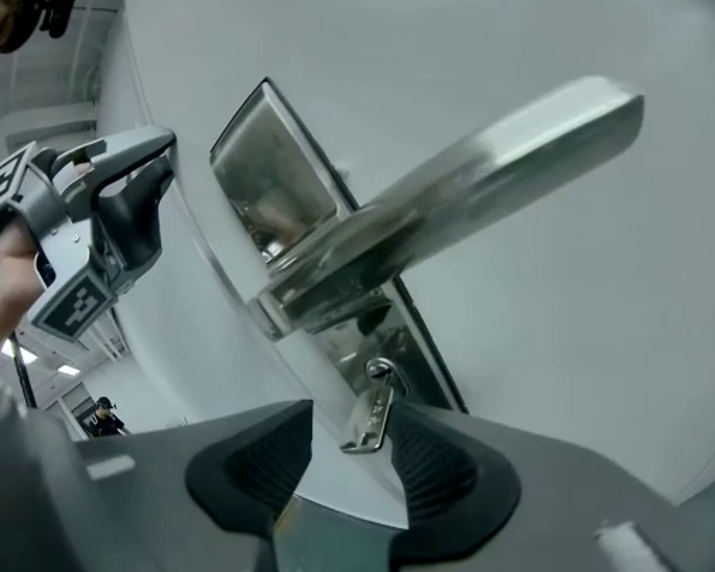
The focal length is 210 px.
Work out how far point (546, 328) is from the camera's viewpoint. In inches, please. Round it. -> 4 inches from the camera.
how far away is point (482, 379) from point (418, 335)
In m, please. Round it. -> Straight line: 0.06 meters.
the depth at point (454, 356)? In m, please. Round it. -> About 0.13 meters from the camera.
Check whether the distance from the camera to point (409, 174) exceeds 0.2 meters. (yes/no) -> No.
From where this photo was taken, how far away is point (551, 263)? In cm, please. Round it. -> 9 centimeters.
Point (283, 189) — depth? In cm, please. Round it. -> 13 centimeters from the camera.
